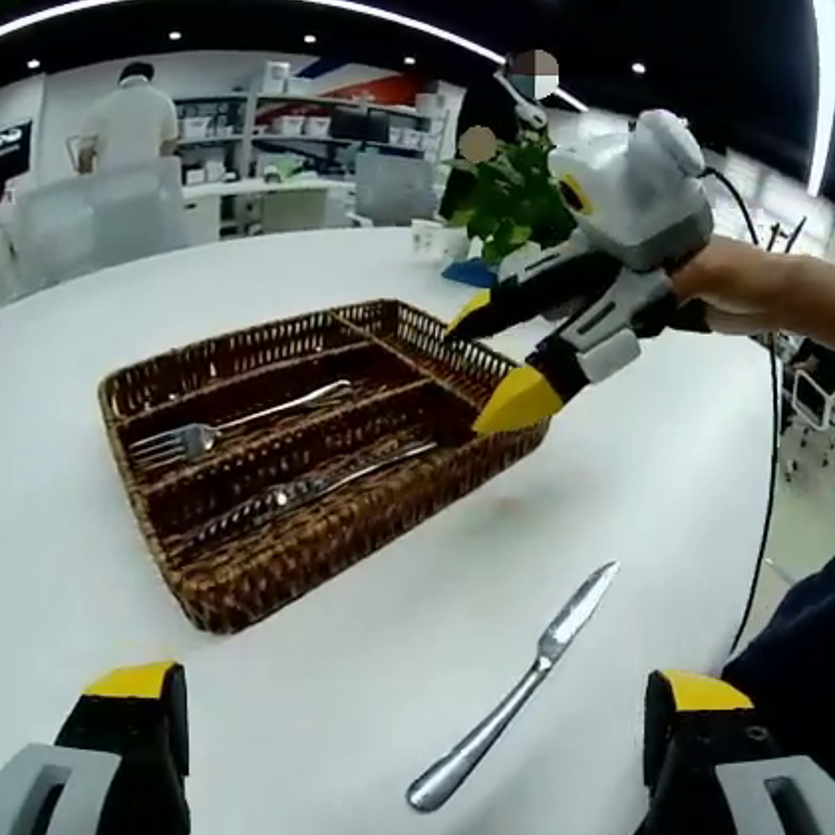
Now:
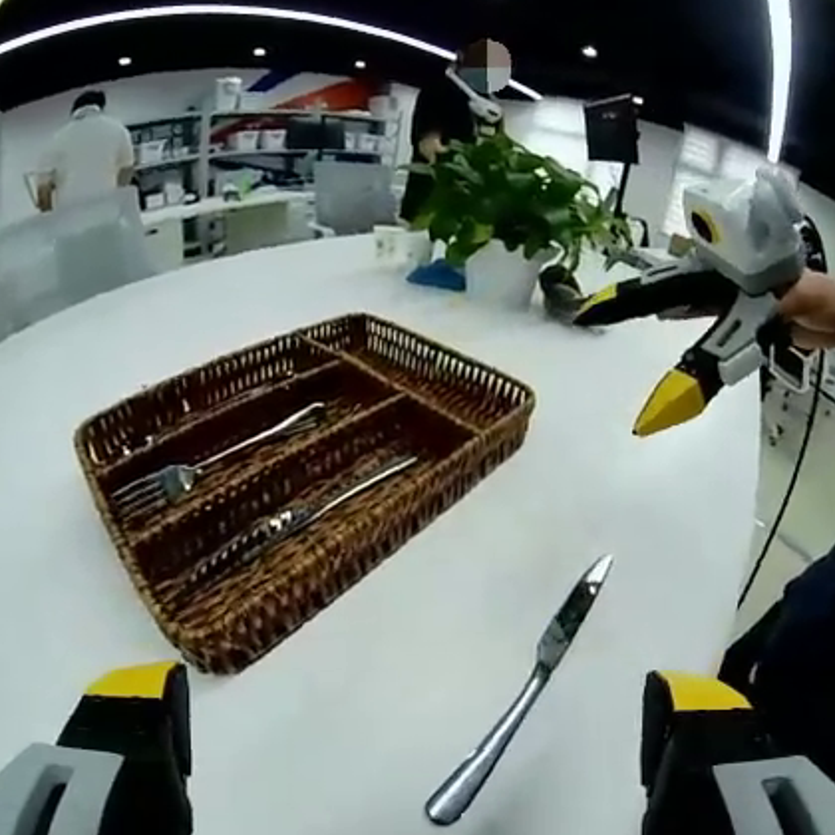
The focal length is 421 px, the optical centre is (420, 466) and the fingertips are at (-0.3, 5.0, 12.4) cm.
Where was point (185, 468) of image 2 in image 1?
[207, 428]
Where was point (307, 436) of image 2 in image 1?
[331, 410]
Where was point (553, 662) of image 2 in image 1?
[552, 659]
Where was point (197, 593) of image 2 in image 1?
[204, 550]
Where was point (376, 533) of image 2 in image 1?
[390, 510]
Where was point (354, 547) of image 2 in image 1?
[367, 520]
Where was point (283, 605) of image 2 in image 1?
[289, 569]
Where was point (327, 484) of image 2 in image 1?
[345, 459]
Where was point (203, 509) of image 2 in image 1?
[221, 468]
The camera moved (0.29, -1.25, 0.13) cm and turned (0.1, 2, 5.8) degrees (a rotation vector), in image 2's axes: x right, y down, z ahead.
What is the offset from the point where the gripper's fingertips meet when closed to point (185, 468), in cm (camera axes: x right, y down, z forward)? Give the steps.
Same point in image 1: (207, 428)
Lens distortion: too large to triangulate
Depth ≈ 29.0 cm
Right of the camera ≈ -18.2 cm
Down from the camera ≈ 0.2 cm
From the fingertips = (right, down, depth) - fingertips = (-18.2, 0.2, 29.0) - (-0.3, 5.0, 12.4) = (-17.9, -4.8, 16.6) cm
Between the fingers? no
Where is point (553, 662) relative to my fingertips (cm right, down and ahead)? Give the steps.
Same point in image 1: (552, 659)
Lens distortion: too large to triangulate
Depth ≈ 23.2 cm
Right of the camera ≈ 8.3 cm
Down from the camera ≈ 12.2 cm
From the fingertips = (right, down, depth) - fingertips = (8.3, 12.2, 23.2) - (-0.3, 5.0, 12.4) = (8.6, 7.2, 10.8) cm
Between the fingers? no
